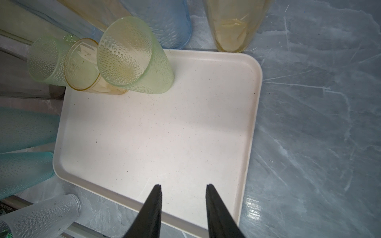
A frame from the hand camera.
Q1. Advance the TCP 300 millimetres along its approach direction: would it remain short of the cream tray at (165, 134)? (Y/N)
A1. N

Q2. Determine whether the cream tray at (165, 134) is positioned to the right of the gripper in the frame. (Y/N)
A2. N

